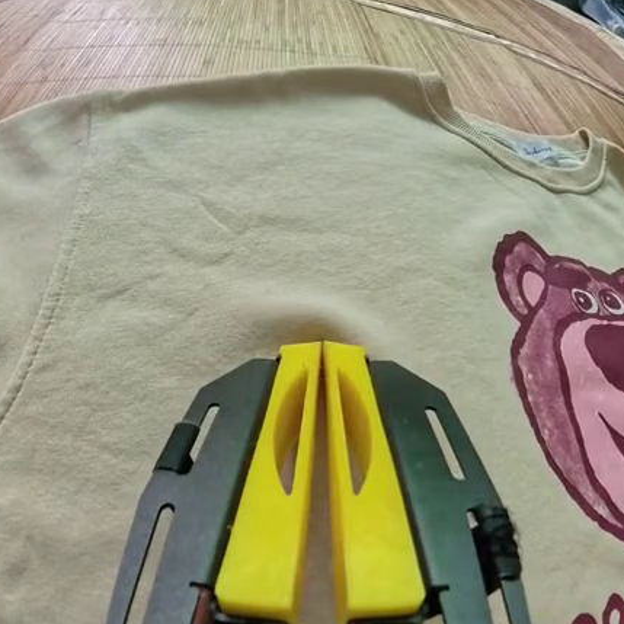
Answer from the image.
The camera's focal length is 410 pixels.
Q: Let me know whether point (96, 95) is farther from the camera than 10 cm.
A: yes
